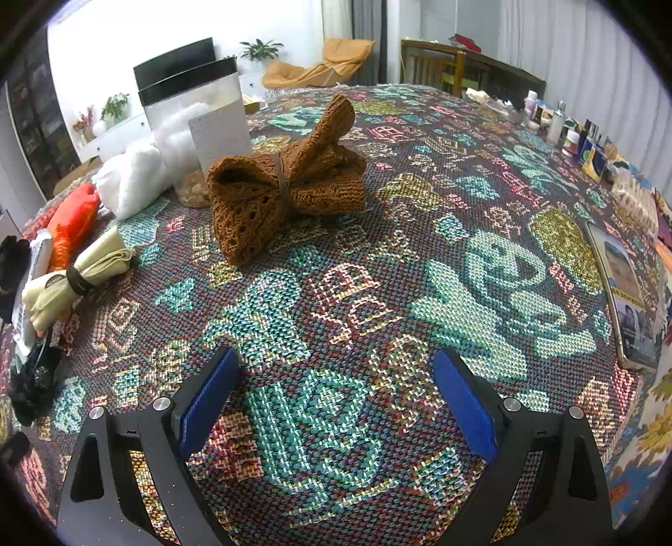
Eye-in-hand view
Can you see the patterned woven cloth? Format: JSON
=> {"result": true}
